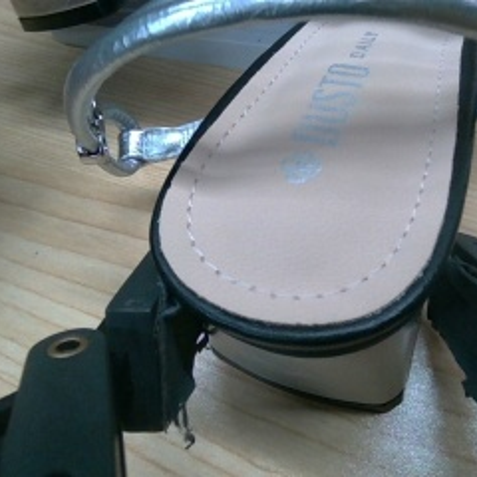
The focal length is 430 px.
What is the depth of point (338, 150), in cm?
7.6
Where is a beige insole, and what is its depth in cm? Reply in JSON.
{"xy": [305, 203], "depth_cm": 7.0}
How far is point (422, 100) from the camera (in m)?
0.080
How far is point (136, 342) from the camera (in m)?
0.063
